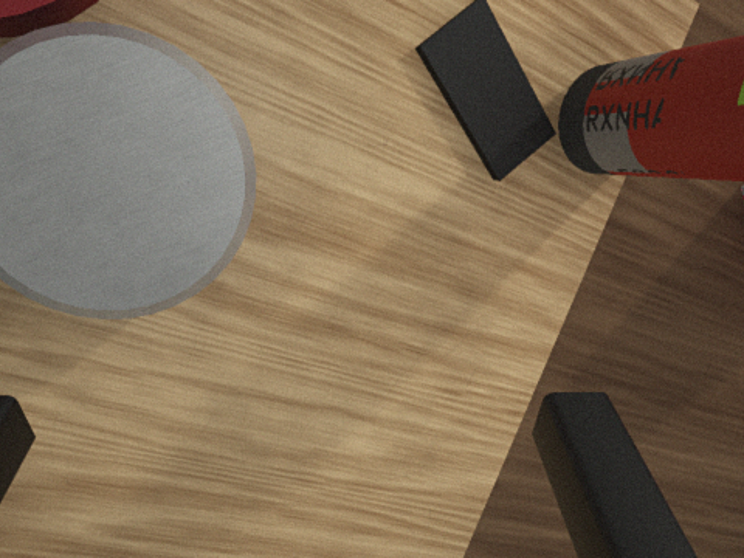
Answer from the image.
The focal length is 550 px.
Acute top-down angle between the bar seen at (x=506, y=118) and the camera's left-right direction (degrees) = 54
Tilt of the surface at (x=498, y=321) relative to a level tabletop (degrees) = 0
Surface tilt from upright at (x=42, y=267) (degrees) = 90
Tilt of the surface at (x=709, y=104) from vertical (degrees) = 0
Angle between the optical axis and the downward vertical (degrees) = 24
